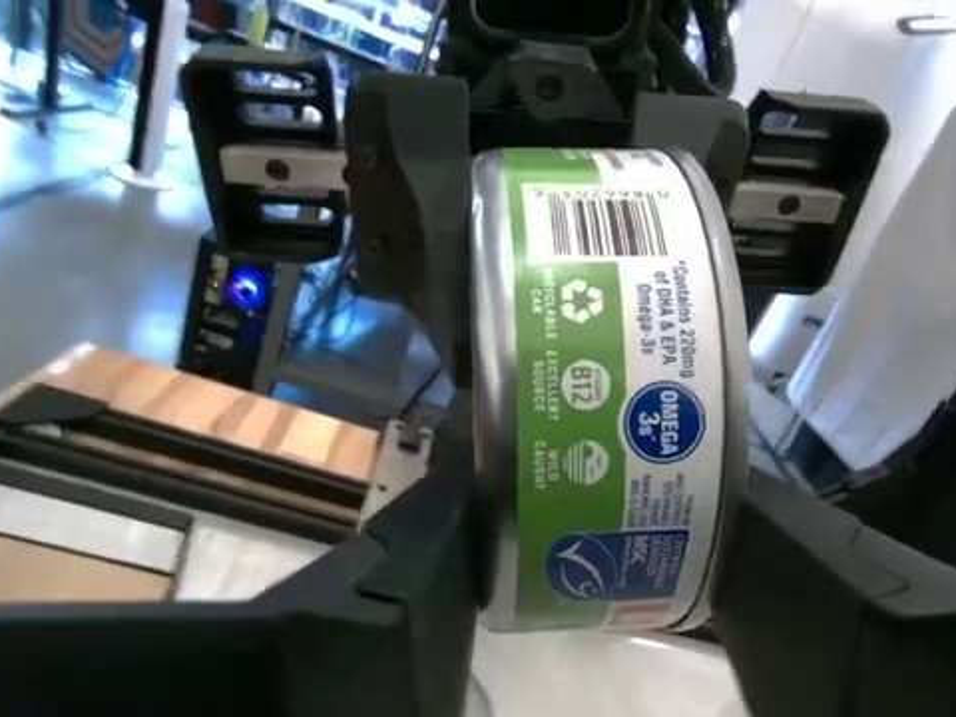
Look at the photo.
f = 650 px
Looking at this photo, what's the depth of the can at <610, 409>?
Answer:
7.9 cm
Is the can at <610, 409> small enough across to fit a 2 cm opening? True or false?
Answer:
false
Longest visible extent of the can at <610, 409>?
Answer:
6.8 cm
